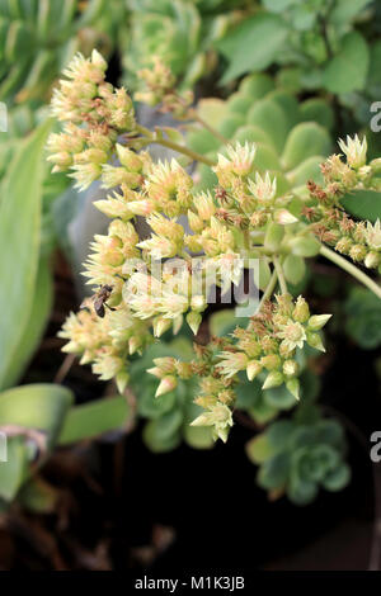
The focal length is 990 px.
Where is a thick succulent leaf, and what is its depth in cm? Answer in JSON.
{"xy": [94, 419], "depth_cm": 61.8}
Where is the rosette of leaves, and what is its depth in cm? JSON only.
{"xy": [268, 129], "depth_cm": 53.2}
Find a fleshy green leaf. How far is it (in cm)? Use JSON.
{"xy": [253, 45], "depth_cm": 54.5}
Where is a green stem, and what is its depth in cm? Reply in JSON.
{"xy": [173, 146], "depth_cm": 45.6}
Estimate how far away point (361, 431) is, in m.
0.629
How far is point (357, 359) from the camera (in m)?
0.648
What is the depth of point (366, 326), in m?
0.593
